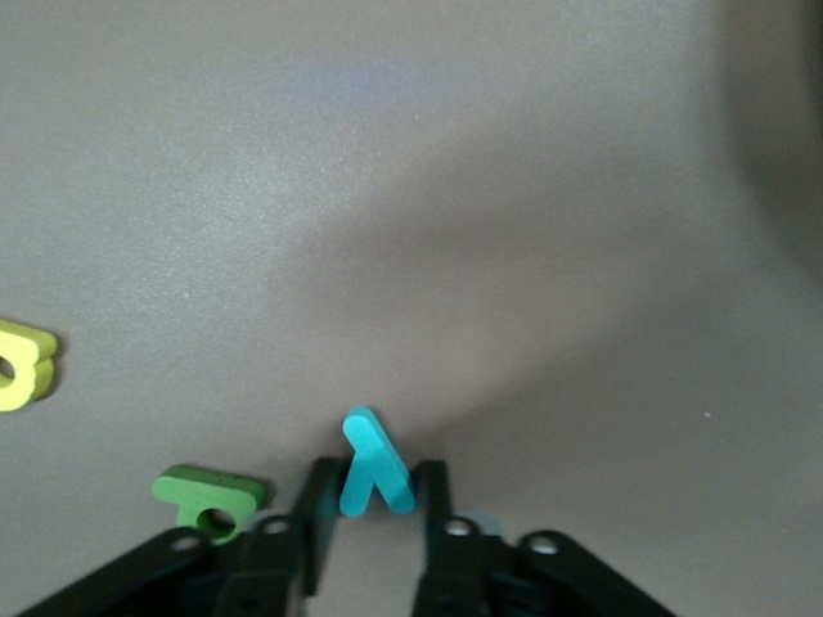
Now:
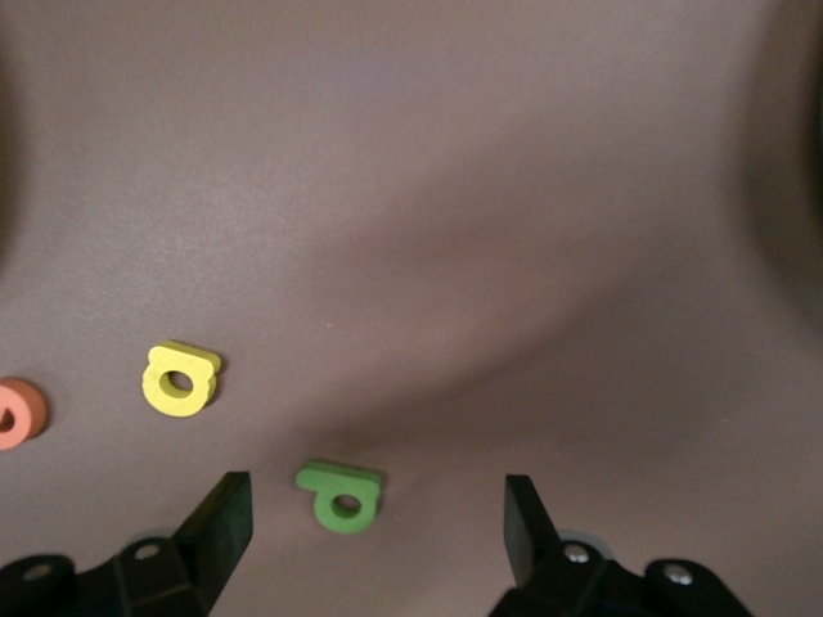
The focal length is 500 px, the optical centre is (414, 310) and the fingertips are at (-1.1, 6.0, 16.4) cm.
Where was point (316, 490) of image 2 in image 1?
[178, 503]
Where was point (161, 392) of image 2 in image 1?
out of view
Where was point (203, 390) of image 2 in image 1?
[29, 377]
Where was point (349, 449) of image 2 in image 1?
[232, 453]
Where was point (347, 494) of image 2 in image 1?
[218, 508]
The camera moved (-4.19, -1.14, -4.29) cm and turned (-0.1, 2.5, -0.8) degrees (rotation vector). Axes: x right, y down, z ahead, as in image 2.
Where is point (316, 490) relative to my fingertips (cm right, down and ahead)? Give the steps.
In image 1: (178, 503)
Lens distortion: small
Corrected for the turn = (178, 503) rotated by (0.1, -2.5, 0.8) degrees = (148, 503)
Disparity in x = 148 - 316 = -168 px
Pixels from centre = 148 - 414 = -266 px
Depth = (focal length * move right - pixels from centre * move ahead) / disparity = (500 * (-4.19) - (-266) * (-4.29)) / (-168) = (-2095 - 1141.14) / (-168) = -3236.14 / (-168) = 19.3 cm
Right of the camera = (x - centre x) * depth / focal length = (316 - 414) * 19.3 / 500 = -3.8 cm
Down from the camera = (y - centre y) * depth / focal length = (490 - 310) * 19.3 / 500 = 6.9 cm
Offset = (right, down, depth) - fingertips = (-3.8, 6.9, 19.3) - (-1.1, 6.0, 16.4) = (-2.7, 0.9, 2.9) cm
Between the fingers? no
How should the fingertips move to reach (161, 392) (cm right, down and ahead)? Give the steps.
In image 1: out of view, so can't triangulate
Estimated depth ~ 18.2 cm
Right of the camera = (x - centre x) * depth / focal length = (161 - 414) * 18.2 / 500 = -9.2 cm
Down from the camera = (y - centre y) * depth / focal length = (392 - 310) * 18.2 / 500 = 3.0 cm
Offset = (right, down, depth) - fingertips = (-9.2, 3.0, 18.2) - (-1.1, 6.0, 16.4) = (-8.1, -3.0, 1.8) cm
Between the fingers? no
